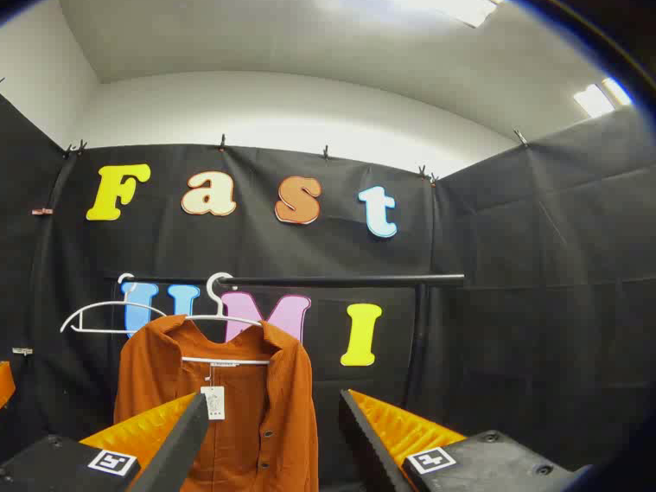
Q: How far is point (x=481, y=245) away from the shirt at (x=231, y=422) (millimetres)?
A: Around 1243 millimetres.
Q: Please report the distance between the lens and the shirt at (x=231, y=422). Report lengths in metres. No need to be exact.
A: Around 0.45 metres.
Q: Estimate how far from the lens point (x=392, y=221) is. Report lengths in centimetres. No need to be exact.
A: Around 135 centimetres.
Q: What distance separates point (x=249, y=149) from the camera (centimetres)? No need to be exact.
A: Around 122 centimetres.
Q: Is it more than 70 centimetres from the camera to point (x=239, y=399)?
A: No.
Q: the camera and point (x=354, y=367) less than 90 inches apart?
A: Yes.
